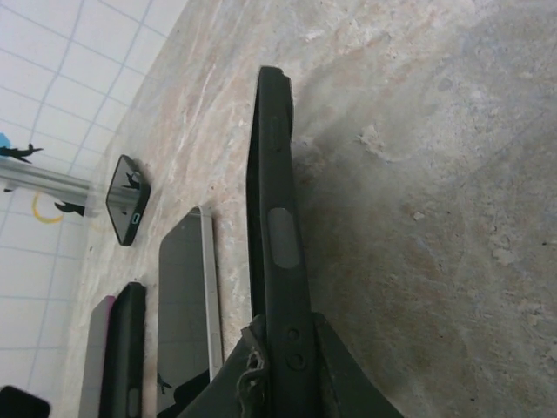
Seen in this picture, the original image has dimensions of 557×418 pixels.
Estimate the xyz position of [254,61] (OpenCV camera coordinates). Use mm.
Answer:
(-20, -106, 243)

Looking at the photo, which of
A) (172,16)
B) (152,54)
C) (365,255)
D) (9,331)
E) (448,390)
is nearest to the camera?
(448,390)

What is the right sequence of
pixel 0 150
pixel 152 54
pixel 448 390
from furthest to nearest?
pixel 0 150, pixel 152 54, pixel 448 390

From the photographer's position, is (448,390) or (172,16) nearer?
(448,390)

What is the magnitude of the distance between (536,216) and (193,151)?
0.253m

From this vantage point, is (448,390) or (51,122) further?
(51,122)

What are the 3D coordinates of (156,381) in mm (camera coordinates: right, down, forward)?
(-89, 123, 240)

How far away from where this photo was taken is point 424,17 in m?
0.135

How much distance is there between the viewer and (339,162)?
0.153m

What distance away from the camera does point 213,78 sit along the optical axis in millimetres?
298

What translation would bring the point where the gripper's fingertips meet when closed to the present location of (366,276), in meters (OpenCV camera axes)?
(0.030, -0.010, 0.032)

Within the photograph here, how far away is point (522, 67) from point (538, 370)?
0.085 meters

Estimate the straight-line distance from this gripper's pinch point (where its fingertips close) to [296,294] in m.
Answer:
0.022

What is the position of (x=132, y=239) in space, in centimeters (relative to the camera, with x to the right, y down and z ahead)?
(-16.0, 3.3, 36.3)

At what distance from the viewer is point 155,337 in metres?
0.259

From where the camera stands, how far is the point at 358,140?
0.483 feet

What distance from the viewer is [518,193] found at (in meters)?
0.095

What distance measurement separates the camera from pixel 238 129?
238mm

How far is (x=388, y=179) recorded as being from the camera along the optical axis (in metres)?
0.130

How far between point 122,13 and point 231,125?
0.347m

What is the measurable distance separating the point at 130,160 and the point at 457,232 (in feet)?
1.394

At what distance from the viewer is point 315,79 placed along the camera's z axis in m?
0.181

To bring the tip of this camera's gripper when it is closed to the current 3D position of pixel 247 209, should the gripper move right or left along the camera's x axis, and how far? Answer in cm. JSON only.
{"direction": "left", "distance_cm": 2.0}

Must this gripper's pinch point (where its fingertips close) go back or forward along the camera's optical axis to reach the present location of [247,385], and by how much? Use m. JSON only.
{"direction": "back", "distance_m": 0.034}

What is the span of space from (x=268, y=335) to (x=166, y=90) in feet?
1.310

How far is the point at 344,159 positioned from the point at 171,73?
34.2 centimetres

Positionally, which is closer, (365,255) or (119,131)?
(365,255)
